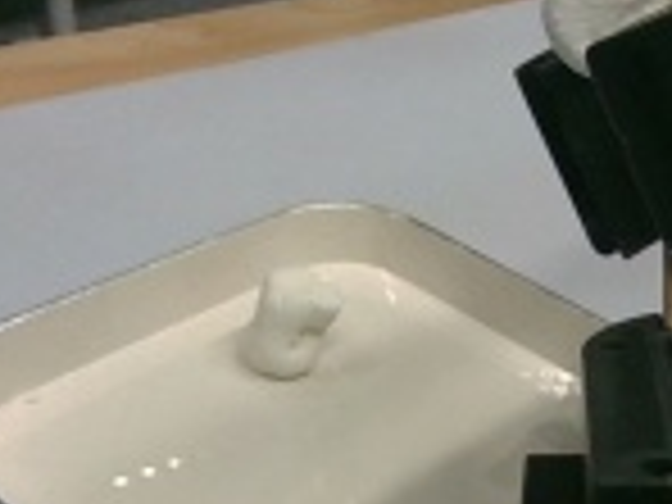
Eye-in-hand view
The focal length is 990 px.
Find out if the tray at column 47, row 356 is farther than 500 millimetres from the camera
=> No
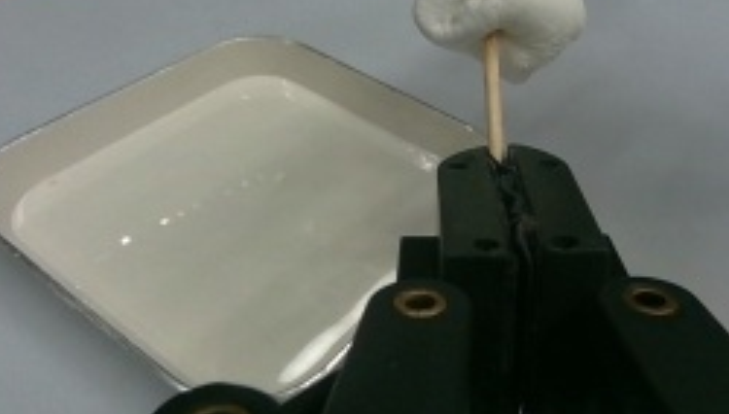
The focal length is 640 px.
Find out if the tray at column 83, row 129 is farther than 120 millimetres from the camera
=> Yes
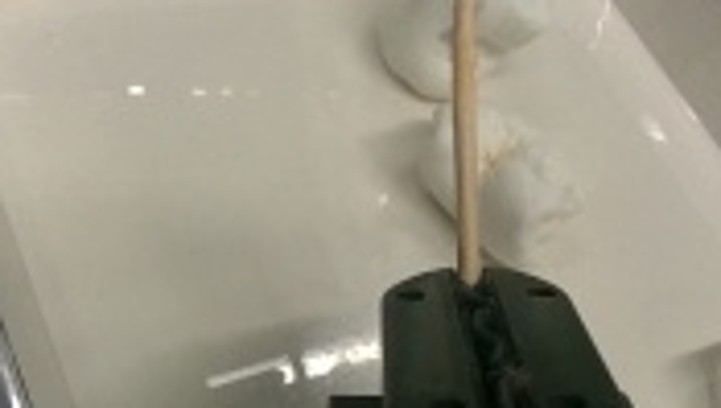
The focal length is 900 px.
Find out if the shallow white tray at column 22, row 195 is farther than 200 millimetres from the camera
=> No
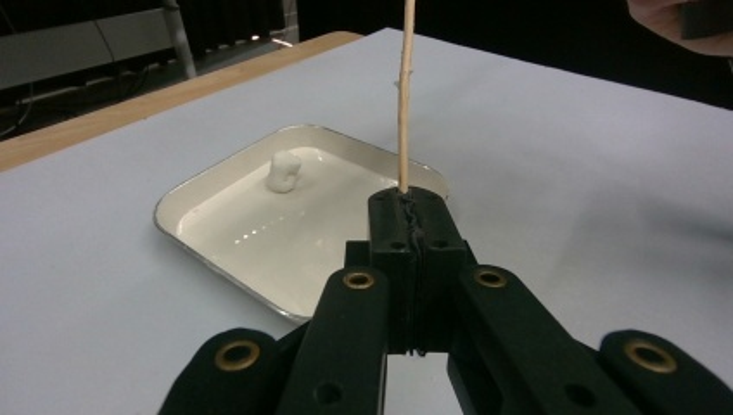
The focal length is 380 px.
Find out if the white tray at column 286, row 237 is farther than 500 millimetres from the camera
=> No
